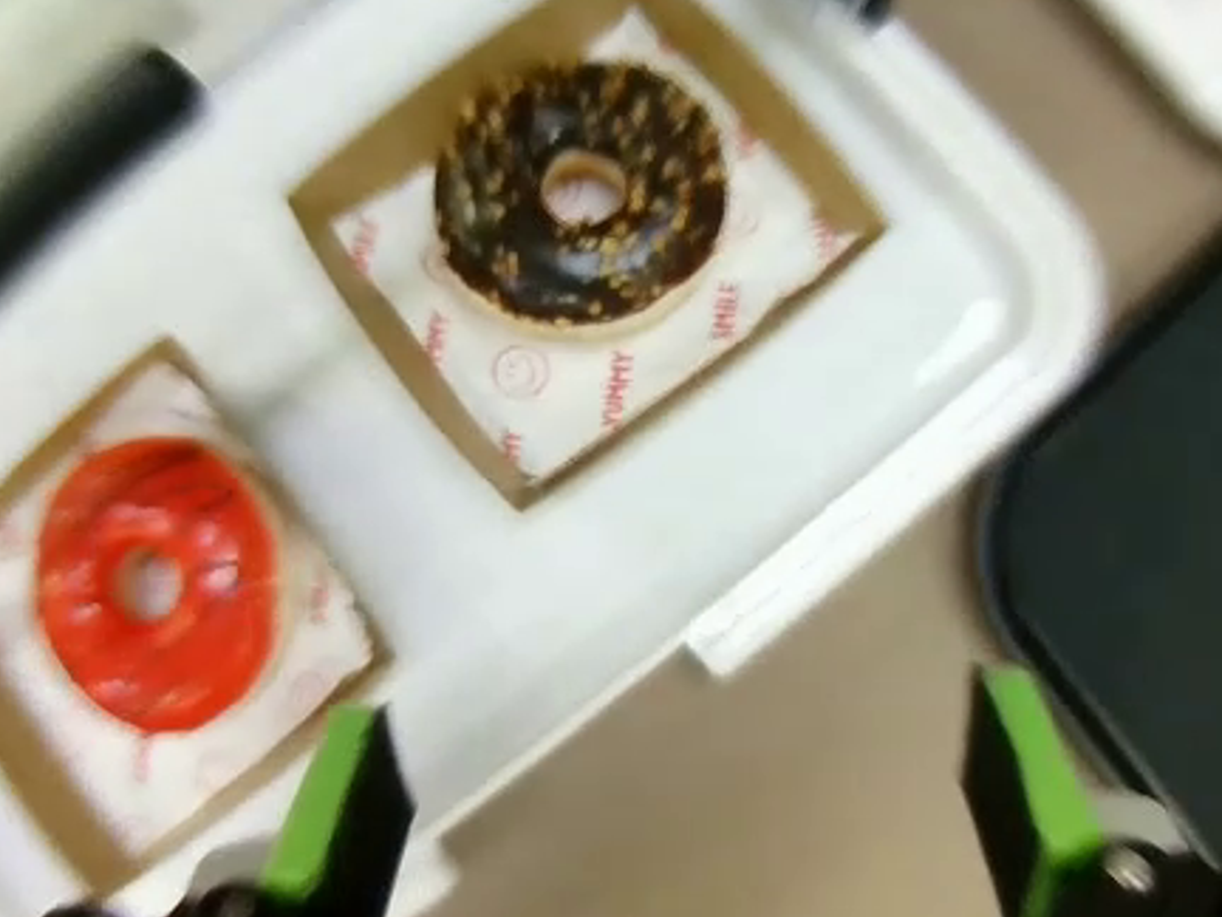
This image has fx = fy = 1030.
Prompt: How wide does the hand have to open to take the crumb-topped chocolate donut (centimeters)? No need to be exact. Just the number.
Response: 9

Prompt: Estimate depth: the white display tray near 742,508. In centimeters, please. No need to be exact. Just the number.
Response: 32

